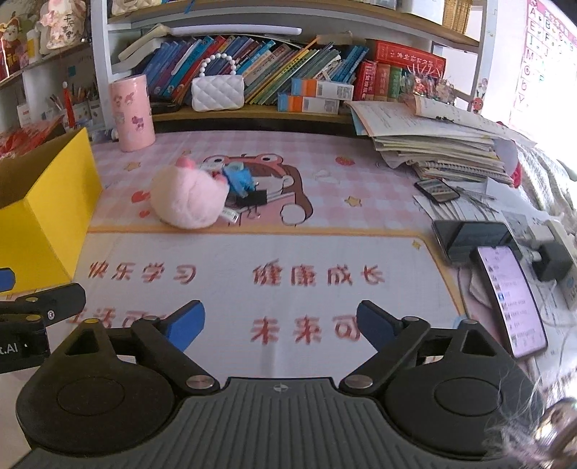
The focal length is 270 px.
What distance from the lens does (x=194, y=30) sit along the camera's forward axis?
0.461 meters

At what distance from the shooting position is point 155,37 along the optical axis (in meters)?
0.476

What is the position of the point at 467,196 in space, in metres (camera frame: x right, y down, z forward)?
(0.341, -0.079, 0.396)

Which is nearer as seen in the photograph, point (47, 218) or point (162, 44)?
point (47, 218)

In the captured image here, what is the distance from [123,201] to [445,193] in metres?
0.531

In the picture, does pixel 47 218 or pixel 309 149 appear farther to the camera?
pixel 309 149

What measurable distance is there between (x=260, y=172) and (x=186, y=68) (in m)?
0.400

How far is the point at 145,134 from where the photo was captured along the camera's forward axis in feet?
1.638

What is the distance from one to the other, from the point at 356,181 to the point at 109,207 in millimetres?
396

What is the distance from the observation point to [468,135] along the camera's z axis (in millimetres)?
374

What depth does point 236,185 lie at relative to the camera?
0.334 m

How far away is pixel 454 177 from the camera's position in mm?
429

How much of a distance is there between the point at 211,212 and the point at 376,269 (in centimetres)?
19.4

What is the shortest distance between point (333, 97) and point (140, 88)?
0.430 m

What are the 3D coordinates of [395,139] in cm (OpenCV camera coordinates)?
(20.4, -17.4, 41.5)

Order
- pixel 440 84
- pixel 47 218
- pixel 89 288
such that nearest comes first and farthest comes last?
pixel 47 218 < pixel 89 288 < pixel 440 84

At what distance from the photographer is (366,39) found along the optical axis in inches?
23.16

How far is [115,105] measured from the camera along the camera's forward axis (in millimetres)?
430

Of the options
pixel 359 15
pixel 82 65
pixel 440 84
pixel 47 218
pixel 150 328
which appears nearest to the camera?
pixel 150 328

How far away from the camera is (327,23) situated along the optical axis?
0.555 metres

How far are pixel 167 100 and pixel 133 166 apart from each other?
0.886 ft

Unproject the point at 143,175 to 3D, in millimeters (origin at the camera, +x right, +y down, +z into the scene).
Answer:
(-236, -113, 422)

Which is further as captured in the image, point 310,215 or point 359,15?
point 359,15
